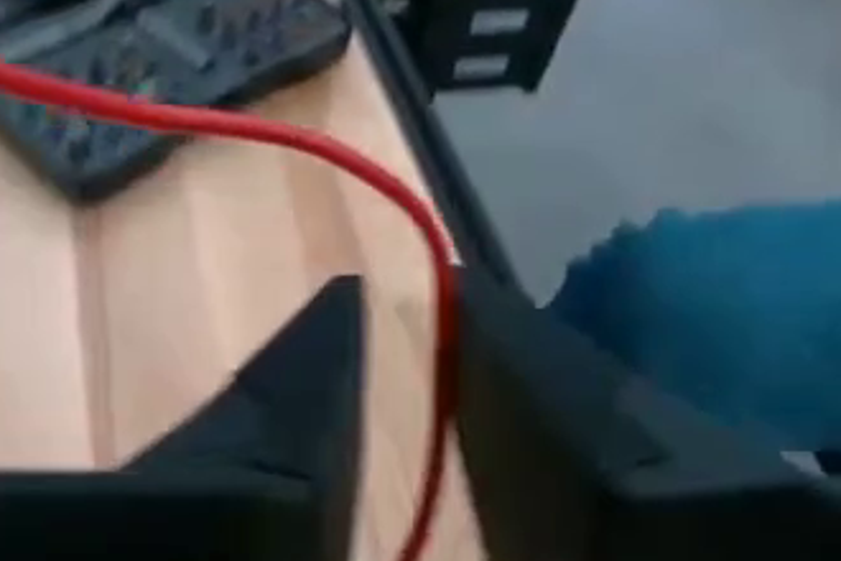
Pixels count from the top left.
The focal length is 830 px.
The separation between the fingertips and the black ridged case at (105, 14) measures 28 centimeters.
